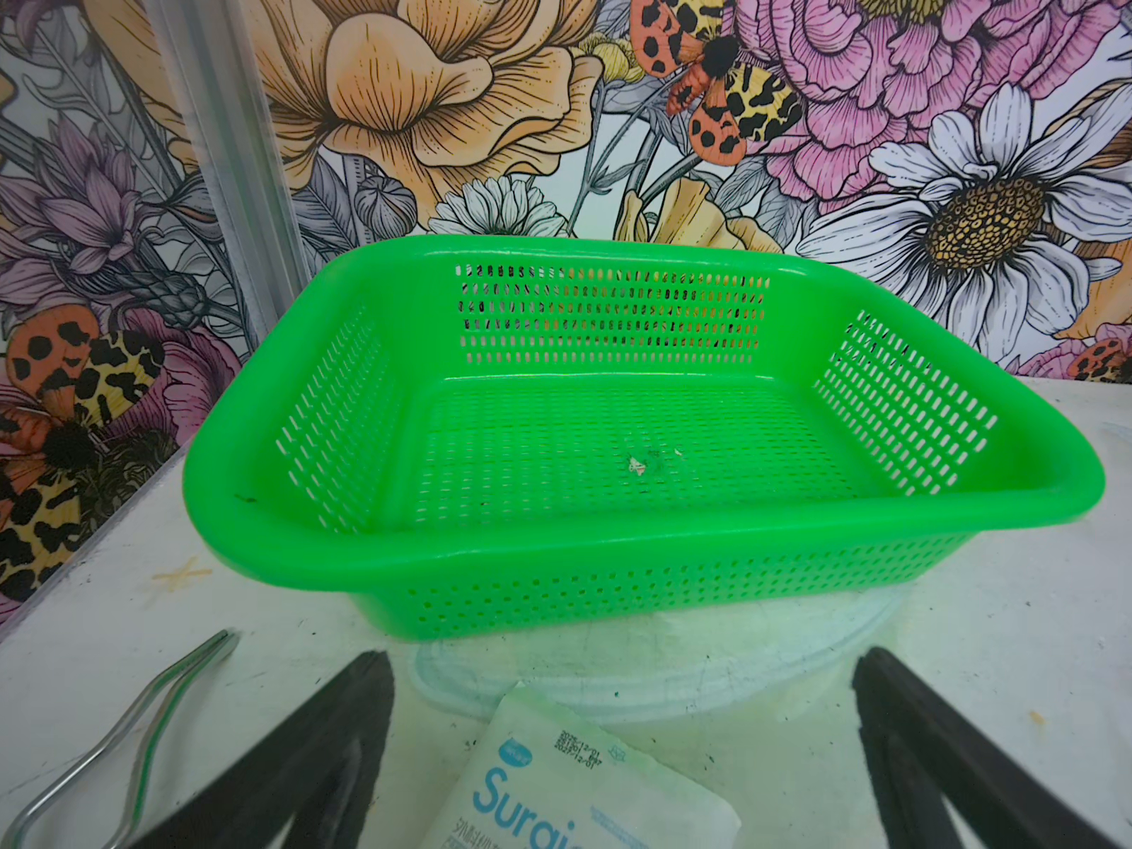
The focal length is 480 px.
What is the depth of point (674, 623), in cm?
23.5
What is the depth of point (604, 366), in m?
0.388
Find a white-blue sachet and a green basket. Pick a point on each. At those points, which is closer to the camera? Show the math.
White-blue sachet: at (587, 787), depth ≈ 17.2 cm
Green basket: at (626, 543), depth ≈ 15.0 cm
Depths: 15.0 < 17.2
Answer: green basket
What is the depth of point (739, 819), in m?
0.176
